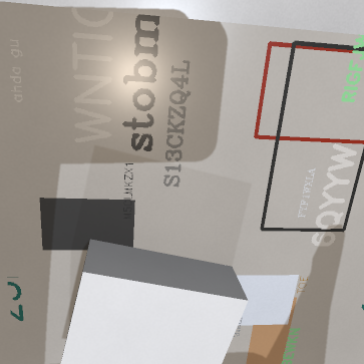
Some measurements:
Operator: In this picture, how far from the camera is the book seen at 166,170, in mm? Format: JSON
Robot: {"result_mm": 104}
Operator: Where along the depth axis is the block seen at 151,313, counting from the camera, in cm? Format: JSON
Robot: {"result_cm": 10}
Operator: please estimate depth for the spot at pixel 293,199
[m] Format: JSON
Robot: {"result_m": 0.11}
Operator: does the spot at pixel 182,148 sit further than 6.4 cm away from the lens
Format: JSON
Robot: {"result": true}
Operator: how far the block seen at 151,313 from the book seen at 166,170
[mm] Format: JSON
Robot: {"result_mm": 41}
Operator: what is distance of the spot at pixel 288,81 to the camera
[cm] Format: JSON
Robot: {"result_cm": 10}
